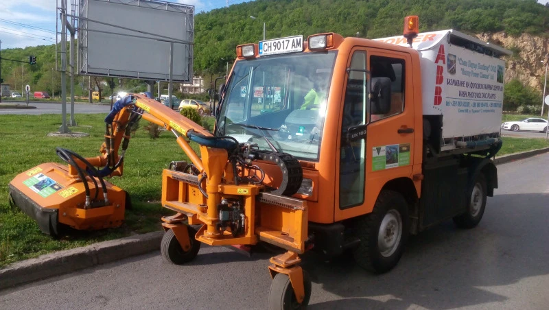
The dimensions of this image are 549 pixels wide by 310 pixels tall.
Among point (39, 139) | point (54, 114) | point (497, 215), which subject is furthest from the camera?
point (54, 114)

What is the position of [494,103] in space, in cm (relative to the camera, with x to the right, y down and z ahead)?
(341, -80, 723)

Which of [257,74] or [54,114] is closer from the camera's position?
[257,74]

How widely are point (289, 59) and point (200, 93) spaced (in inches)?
2303

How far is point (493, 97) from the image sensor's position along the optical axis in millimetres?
7180

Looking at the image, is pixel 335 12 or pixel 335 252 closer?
pixel 335 252

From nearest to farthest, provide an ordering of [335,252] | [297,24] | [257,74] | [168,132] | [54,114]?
[335,252], [257,74], [168,132], [54,114], [297,24]

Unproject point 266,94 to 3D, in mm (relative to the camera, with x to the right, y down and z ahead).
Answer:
(-81, -619, 4812)

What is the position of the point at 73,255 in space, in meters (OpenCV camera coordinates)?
(-2.07, 1.04, 4.81)

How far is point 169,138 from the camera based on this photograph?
1520 centimetres

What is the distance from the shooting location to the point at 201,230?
13.8ft

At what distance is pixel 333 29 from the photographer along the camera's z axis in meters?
55.7

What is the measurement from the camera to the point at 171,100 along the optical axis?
515 inches

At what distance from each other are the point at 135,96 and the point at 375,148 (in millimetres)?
2458

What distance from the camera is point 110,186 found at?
5.43 metres

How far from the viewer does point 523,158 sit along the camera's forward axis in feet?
56.6

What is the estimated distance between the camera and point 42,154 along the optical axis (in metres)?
9.76

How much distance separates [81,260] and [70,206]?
22.8 inches

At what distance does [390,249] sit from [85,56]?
13043 millimetres

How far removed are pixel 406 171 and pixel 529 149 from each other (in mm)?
16511

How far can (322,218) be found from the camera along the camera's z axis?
4.02 m

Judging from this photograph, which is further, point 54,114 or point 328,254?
point 54,114

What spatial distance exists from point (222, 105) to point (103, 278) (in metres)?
2.20
